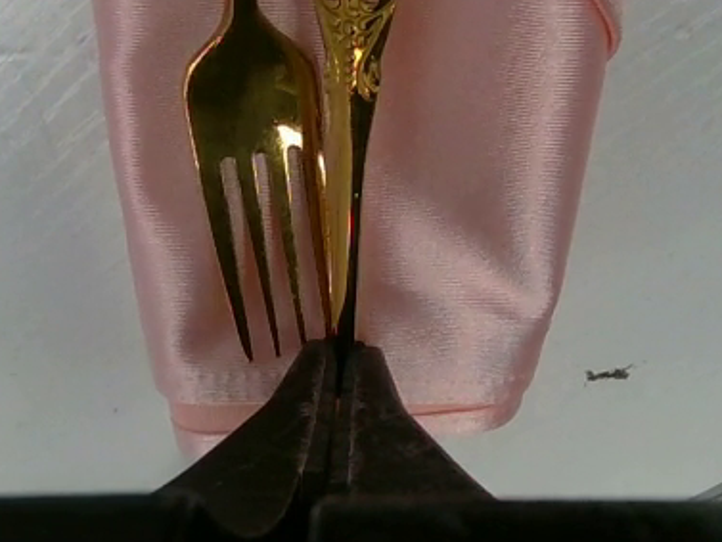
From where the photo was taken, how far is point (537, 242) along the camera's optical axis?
153 mm

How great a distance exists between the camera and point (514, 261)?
0.155 m

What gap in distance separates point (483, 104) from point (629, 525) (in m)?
0.115

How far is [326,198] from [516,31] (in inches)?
1.78

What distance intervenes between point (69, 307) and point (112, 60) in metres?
0.062

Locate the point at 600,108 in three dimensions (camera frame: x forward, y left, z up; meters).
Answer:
(0.150, -0.048, 0.033)

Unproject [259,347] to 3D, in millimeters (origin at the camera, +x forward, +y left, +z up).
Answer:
(160, 22, -16)

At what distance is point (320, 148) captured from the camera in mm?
138

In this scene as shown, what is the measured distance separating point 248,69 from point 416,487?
83 millimetres

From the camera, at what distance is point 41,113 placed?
14.2 centimetres

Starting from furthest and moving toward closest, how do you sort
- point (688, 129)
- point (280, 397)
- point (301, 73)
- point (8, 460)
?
point (8, 460), point (688, 129), point (301, 73), point (280, 397)

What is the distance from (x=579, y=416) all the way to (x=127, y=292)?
12.5 centimetres

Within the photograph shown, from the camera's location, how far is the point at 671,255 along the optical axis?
17.5 cm

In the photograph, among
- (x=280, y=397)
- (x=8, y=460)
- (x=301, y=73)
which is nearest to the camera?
(x=280, y=397)

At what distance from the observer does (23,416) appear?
0.190 meters

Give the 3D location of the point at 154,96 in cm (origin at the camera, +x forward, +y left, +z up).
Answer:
(13.6, 3.7, 3.1)

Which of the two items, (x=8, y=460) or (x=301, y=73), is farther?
(x=8, y=460)

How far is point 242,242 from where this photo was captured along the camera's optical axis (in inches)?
5.83

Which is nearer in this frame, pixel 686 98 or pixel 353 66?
pixel 353 66

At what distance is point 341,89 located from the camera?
12.5cm

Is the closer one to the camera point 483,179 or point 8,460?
point 483,179

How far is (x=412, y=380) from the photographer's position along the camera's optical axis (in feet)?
0.549
